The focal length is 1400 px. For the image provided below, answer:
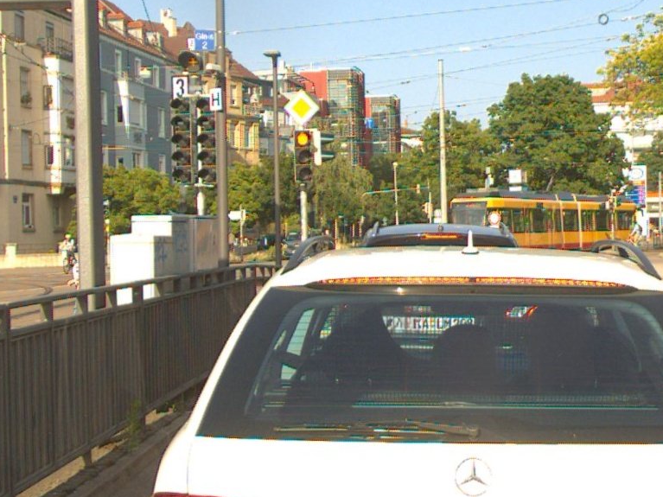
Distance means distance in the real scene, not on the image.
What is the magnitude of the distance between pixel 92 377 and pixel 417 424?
4933 mm

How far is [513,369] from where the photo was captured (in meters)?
3.34

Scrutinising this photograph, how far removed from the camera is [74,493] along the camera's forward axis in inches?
286

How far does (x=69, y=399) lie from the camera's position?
753cm

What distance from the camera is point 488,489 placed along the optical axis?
10.7ft

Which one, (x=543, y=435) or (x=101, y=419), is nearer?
(x=543, y=435)

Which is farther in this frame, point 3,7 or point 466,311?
point 3,7

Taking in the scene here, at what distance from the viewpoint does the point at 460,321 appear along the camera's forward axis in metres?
3.55

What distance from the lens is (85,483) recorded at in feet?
24.9

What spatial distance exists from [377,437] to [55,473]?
4.16 metres

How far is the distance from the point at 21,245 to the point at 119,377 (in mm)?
72569

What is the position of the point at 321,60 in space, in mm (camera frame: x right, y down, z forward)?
(-163, -2940, 22928)

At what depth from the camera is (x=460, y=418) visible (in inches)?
132

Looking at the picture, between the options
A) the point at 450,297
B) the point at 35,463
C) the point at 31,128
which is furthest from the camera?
the point at 31,128

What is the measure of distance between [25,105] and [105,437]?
74.3 meters

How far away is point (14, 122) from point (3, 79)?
8.01ft

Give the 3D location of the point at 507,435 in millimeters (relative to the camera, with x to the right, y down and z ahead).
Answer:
(421, 425, 3307)

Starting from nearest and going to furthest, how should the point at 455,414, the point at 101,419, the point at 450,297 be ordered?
the point at 455,414, the point at 450,297, the point at 101,419

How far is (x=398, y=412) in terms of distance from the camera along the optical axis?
3.24 m

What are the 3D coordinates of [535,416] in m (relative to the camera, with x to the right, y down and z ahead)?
(0.48, 0.38, 3.28)

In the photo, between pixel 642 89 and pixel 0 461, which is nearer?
pixel 0 461

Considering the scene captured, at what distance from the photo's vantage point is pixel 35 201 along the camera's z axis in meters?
81.5

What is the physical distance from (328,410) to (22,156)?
259ft
